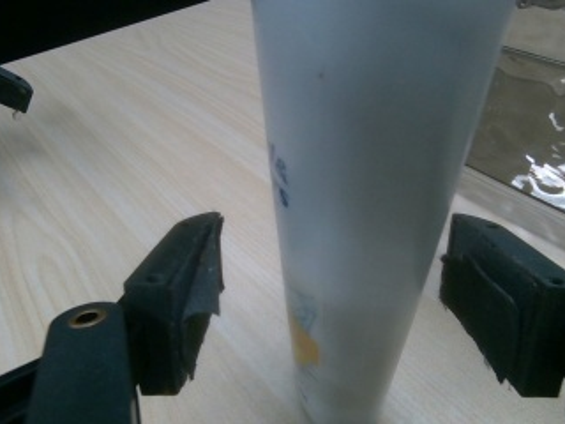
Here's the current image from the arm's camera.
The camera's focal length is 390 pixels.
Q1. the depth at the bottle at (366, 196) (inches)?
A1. 2.5

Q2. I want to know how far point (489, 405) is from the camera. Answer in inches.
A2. 5.6

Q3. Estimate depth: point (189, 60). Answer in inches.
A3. 14.8

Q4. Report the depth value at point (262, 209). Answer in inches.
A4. 8.9

